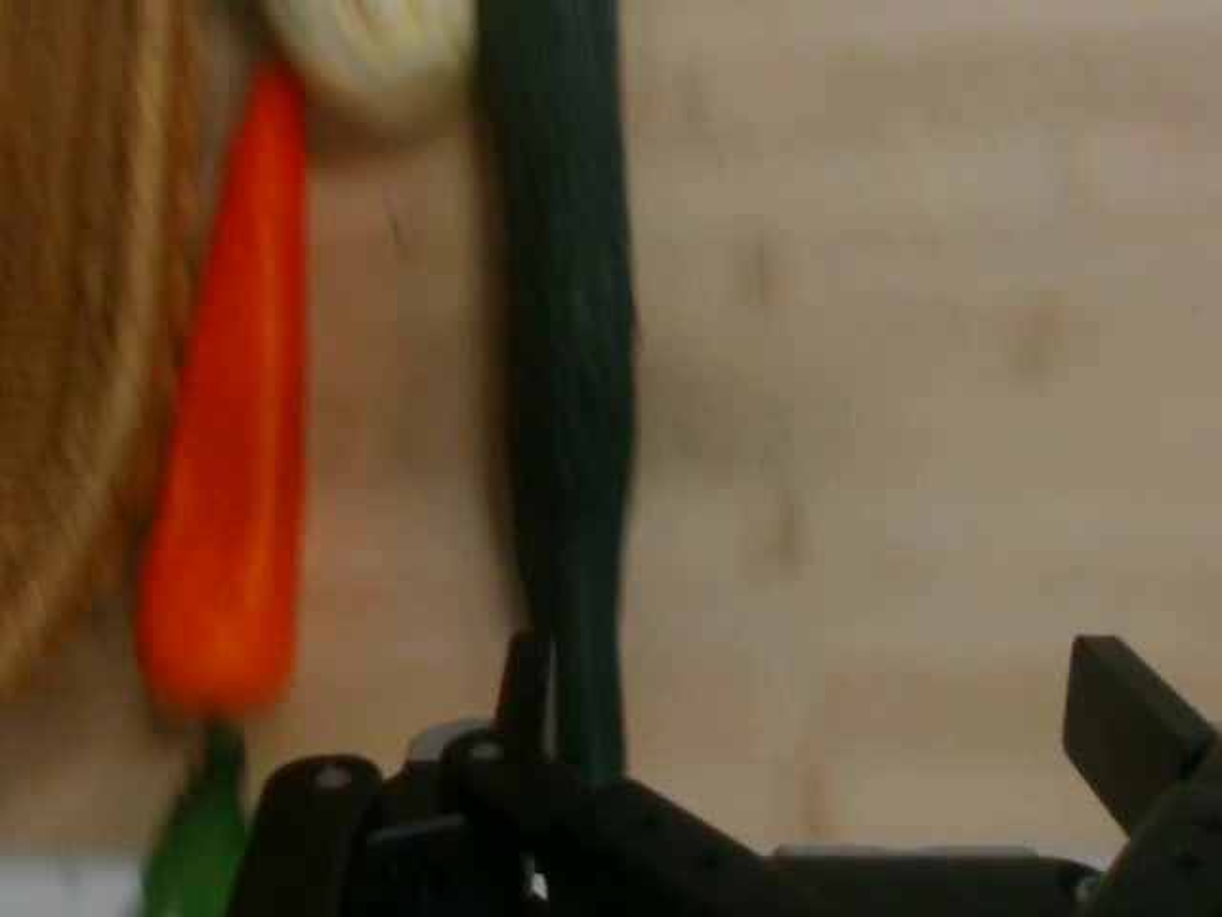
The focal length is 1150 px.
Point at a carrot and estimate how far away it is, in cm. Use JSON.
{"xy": [231, 497], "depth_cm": 32.3}
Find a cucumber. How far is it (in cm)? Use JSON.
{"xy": [568, 383], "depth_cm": 32.1}
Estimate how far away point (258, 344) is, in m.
0.33
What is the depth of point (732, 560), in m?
0.34
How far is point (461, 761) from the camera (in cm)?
12.8
